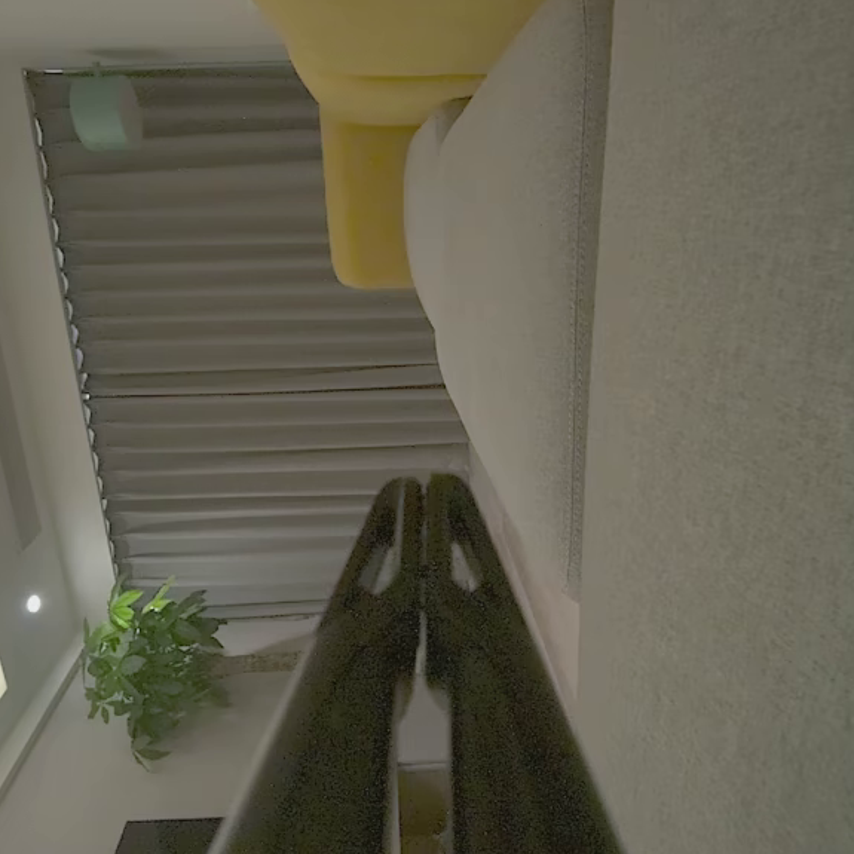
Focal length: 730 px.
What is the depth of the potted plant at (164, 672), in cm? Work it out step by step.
Physical size ≈ 58.9 cm
Edges: (85, 682), (215, 666)
Size in the image = √((215 - 85)² + (682 - 666)²) = 131 px
Distance from the camera = focal length · physical size / size in the image = 730 · 58.9 / 131 = 328.2 cm
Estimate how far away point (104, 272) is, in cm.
365.9
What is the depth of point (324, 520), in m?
4.143
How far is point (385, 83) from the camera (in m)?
1.568
